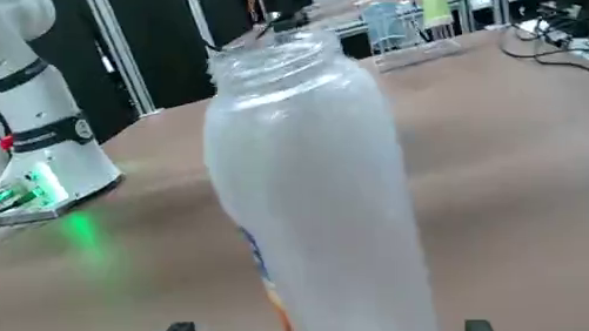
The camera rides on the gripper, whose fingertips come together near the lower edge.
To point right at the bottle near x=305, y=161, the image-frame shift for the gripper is up.
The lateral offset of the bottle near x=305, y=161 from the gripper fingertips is 13 mm to the left.
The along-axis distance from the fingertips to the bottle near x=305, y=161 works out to 26 mm.
